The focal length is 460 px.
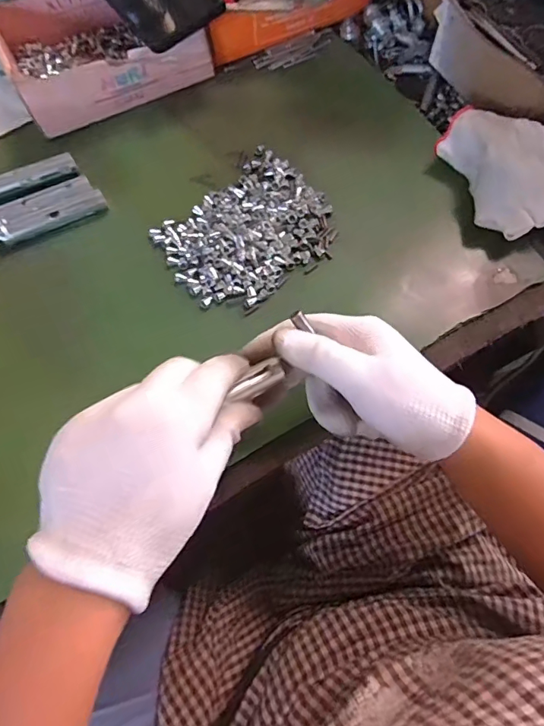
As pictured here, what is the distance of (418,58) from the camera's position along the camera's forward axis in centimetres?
44.2

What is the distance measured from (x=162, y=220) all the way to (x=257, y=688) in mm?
397

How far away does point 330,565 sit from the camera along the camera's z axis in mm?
429

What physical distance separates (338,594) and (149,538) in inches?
11.22

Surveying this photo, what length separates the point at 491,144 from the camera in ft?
1.154

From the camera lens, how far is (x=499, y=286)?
364 millimetres

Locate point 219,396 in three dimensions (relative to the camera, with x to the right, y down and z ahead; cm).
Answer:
(-2.8, 1.8, 25.0)

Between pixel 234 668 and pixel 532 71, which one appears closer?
pixel 532 71

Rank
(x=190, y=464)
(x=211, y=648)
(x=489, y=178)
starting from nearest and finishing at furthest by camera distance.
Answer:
(x=190, y=464)
(x=489, y=178)
(x=211, y=648)

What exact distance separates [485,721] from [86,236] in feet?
1.375

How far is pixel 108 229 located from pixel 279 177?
15.7 centimetres

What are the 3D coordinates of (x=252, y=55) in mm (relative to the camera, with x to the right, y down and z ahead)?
(-19, -312, 453)

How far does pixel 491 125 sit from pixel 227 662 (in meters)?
0.516

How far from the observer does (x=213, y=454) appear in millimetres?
249

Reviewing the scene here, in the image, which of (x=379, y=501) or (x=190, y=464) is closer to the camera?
(x=190, y=464)

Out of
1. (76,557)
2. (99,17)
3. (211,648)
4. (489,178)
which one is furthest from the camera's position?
(99,17)

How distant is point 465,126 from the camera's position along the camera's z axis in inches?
14.57

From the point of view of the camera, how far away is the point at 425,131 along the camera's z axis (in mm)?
425

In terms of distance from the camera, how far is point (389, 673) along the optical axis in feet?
0.937

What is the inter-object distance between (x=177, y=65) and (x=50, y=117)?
12.3 centimetres

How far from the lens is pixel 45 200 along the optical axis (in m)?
0.402

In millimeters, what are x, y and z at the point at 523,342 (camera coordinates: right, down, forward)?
(490, -40, 857)
